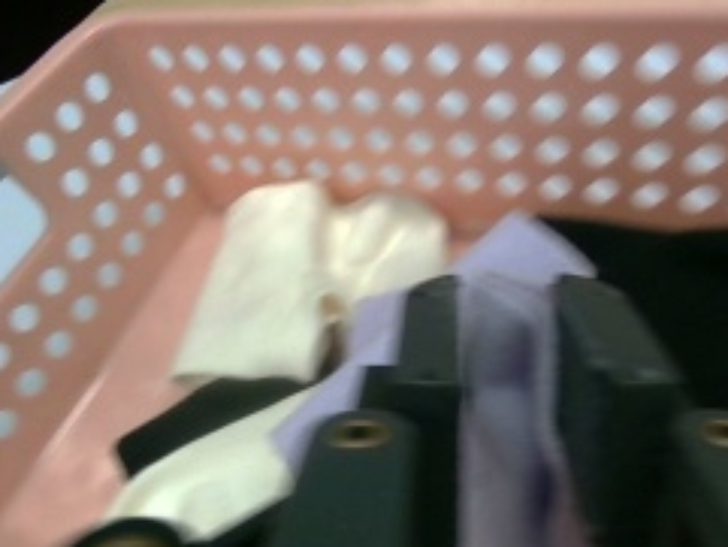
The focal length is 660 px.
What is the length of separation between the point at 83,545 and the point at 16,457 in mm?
181

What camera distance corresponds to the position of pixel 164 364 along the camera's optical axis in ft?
0.793

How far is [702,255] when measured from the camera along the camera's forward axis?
0.588 ft

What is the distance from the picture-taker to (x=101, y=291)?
0.802 feet

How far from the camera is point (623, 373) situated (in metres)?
0.075

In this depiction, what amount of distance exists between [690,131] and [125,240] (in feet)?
0.637

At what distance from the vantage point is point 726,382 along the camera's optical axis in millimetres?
164

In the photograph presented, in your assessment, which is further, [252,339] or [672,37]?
[252,339]

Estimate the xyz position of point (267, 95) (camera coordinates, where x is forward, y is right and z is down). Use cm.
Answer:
(23.1, -3.2, -6.0)

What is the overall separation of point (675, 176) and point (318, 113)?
4.62 inches

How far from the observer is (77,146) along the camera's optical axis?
0.233 metres

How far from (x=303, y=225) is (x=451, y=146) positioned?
0.058 meters

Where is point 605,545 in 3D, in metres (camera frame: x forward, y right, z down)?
(0.077, 0.030, 0.034)

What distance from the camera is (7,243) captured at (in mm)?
225

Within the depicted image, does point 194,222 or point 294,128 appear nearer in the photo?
point 294,128

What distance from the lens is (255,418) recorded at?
192 millimetres

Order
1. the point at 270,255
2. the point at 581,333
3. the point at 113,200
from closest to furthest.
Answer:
the point at 581,333
the point at 270,255
the point at 113,200

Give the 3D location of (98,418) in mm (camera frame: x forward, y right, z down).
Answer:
(234, -89, 49)

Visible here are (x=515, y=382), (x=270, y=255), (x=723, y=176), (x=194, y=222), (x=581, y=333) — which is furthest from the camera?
(x=194, y=222)

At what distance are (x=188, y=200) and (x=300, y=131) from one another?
6.4 centimetres

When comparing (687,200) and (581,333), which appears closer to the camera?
(581,333)

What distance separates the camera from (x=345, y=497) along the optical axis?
6.2 cm

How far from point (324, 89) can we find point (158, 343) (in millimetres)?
109
